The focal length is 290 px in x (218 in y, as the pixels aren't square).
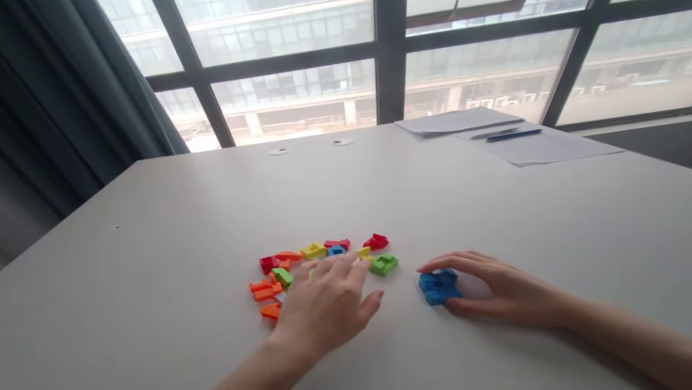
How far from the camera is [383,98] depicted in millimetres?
1398

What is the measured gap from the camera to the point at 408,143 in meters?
0.849

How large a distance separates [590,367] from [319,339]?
23.2 cm

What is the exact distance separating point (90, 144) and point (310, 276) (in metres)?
1.312

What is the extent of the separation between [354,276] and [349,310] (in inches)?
1.90

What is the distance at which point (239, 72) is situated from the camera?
49.37 inches

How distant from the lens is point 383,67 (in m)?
1.323

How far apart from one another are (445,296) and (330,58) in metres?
1.355

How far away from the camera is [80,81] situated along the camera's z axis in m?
0.983

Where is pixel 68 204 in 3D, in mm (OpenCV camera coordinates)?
(-1240, 56, 1173)

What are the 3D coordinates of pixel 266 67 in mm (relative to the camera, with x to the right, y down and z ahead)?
(-329, -677, 1248)

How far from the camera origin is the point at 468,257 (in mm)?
329

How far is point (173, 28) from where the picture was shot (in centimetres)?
110.3

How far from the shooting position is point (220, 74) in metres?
1.198

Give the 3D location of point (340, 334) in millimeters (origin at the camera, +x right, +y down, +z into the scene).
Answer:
(-5, 172, 256)

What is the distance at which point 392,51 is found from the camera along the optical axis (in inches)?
50.22
